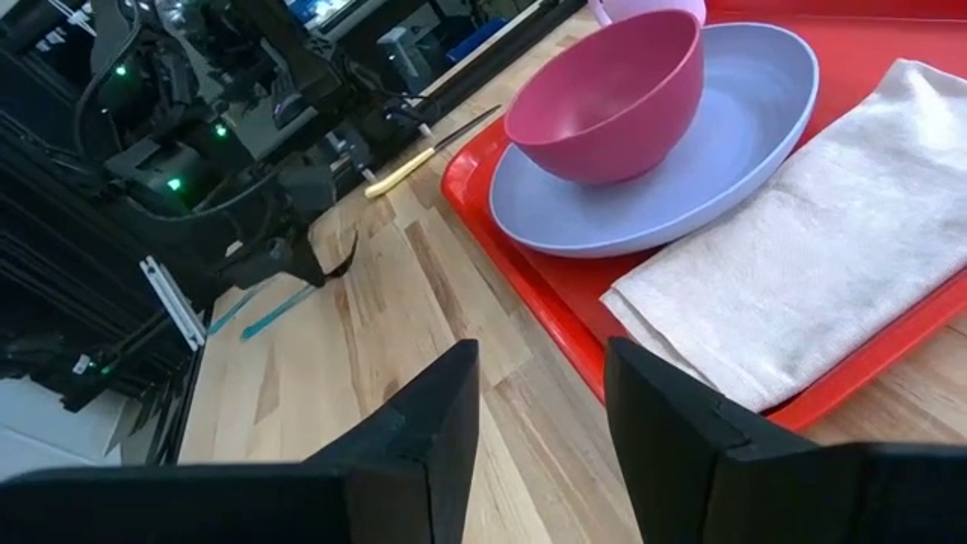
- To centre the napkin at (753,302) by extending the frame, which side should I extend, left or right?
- Right
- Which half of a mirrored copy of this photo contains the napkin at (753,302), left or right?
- Left
